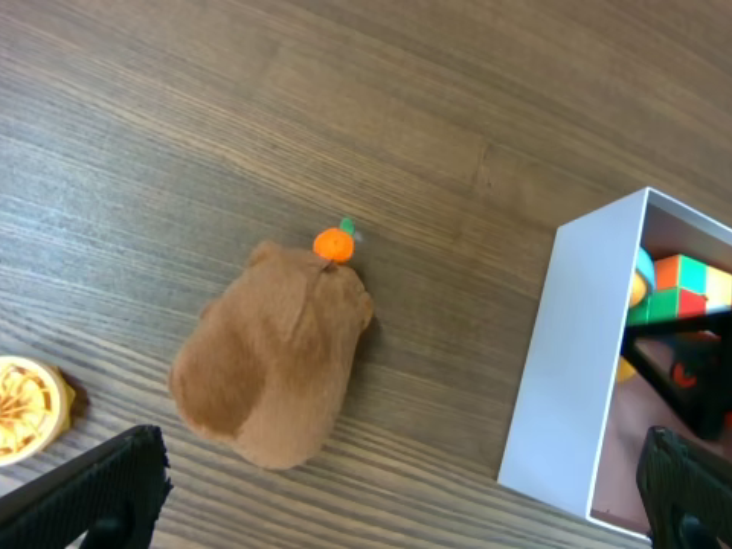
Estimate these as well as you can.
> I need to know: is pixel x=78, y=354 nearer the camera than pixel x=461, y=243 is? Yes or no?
Yes.
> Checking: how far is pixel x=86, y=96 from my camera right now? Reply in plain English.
In this image, the depth of pixel x=86, y=96 is roughly 30.8 centimeters.
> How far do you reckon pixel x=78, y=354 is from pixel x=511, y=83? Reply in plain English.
A straight line from pixel x=78, y=354 to pixel x=511, y=83 would be 34.9 centimeters long.
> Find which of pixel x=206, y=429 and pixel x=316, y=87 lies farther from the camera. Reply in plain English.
Of the two, pixel x=206, y=429 and pixel x=316, y=87, the farther is pixel x=316, y=87.
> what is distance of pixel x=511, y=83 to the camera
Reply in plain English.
Relative to the camera, pixel x=511, y=83 sits at a depth of 38.3 centimeters.
